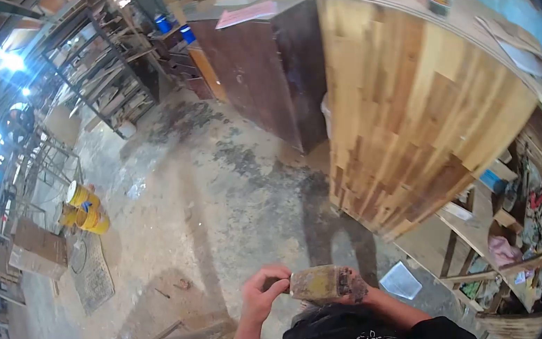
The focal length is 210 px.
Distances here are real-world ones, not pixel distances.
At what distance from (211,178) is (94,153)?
3030 millimetres

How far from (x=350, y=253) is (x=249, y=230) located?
32.30 inches

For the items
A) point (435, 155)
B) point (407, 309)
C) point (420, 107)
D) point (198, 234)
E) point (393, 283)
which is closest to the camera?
point (407, 309)

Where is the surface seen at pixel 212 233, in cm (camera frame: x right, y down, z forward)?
(-50.3, 55.5, 174.6)

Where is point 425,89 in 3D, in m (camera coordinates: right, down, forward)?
(0.358, -0.181, 0.370)

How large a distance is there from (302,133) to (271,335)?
1.59m

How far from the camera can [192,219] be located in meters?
1.87

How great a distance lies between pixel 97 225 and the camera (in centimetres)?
198.1

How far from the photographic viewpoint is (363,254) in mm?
1370

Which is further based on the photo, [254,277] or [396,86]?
[396,86]

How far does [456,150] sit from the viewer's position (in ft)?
1.30

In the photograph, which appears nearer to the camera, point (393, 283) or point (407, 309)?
point (407, 309)

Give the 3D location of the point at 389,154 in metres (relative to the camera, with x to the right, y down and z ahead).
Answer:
(0.403, -0.050, 0.647)

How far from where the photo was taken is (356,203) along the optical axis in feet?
3.91

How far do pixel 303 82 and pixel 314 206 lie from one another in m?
0.94

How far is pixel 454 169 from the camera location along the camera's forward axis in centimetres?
43.4

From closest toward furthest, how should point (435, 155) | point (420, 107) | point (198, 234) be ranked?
point (420, 107), point (435, 155), point (198, 234)

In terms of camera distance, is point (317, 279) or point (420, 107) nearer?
point (317, 279)

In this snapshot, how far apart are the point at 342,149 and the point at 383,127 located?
0.26 meters

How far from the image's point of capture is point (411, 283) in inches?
43.73

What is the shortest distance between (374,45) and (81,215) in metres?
3.15

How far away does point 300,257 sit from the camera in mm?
1468

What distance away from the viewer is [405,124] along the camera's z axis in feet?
1.64
